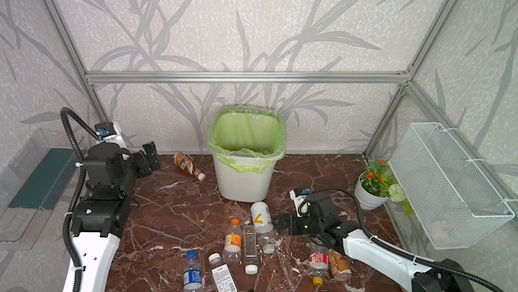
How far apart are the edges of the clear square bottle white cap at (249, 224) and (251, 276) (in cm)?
17.5
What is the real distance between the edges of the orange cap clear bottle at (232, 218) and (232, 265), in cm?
17.3
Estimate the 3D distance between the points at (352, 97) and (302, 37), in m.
0.351
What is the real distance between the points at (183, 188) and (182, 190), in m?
0.014
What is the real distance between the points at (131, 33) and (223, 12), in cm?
31.7
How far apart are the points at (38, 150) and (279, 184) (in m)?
0.865
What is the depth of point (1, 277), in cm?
64.8
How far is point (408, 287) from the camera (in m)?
0.479
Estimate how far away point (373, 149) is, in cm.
123.6
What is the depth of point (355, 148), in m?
1.276
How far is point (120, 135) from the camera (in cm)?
58.2
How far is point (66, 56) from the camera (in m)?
0.882
